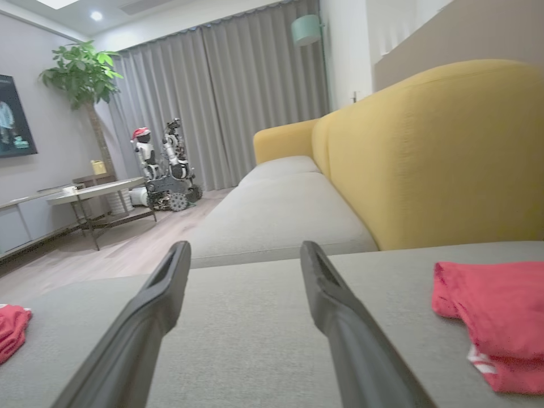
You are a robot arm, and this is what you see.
Q: Which sits closer to the camera, the point at (x=346, y=28) or the plant @ (x=83, y=70), in this frame?
A: the point at (x=346, y=28)
Q: Can you tell how far the point at (x=53, y=242) is from the camera?
A: 2.53 meters
Q: Do you think the point at (x=142, y=173) or the point at (x=434, y=346) is closer to the camera?
A: the point at (x=434, y=346)
